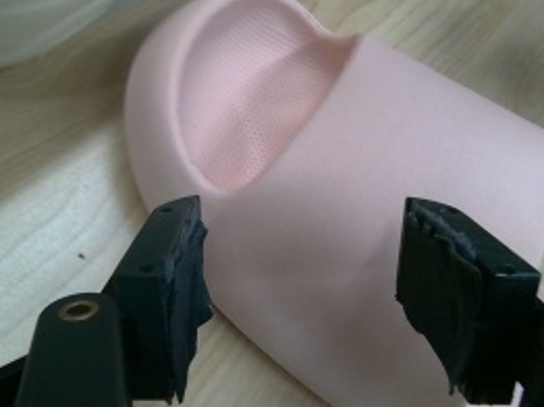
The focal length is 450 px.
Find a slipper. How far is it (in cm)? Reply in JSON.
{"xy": [246, 75], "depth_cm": 16.6}
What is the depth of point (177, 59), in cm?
13.8
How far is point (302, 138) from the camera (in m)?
0.130
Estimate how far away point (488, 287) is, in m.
0.070
